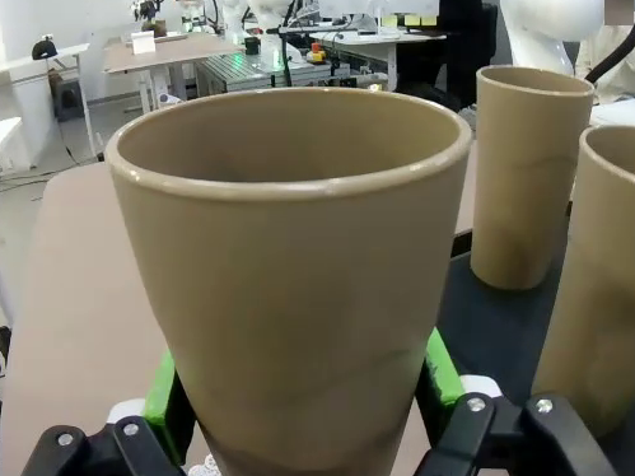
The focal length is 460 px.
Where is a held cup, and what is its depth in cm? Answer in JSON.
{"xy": [289, 264], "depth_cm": 6.6}
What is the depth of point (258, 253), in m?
0.066
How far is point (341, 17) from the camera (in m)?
2.265
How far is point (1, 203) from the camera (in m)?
2.553
